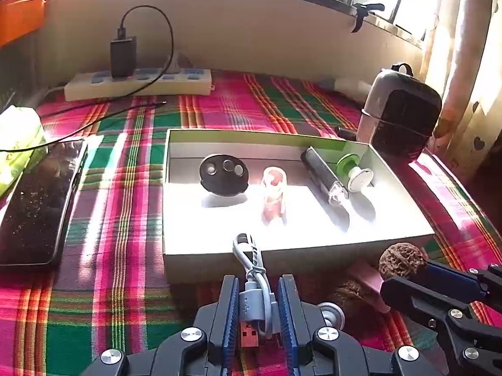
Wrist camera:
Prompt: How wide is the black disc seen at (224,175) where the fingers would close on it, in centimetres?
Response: approximately 4.6 centimetres

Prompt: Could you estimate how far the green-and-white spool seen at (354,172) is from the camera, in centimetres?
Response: approximately 27.1 centimetres

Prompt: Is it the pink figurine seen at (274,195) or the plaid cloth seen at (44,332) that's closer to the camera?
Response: the plaid cloth

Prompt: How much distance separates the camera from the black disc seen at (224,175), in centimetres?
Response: approximately 23.5 centimetres

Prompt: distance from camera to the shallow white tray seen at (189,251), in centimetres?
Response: approximately 15.2 centimetres

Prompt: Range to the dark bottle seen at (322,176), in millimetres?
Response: approximately 256 millimetres

